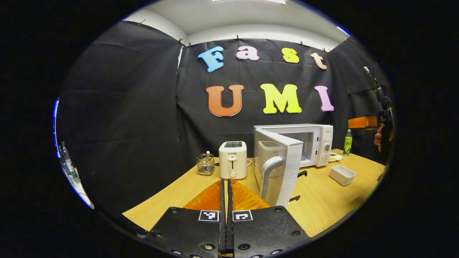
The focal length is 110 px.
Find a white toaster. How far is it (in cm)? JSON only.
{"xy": [233, 149], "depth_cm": 45.8}
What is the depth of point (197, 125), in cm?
87.6
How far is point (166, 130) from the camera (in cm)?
75.7
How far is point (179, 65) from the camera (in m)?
0.867
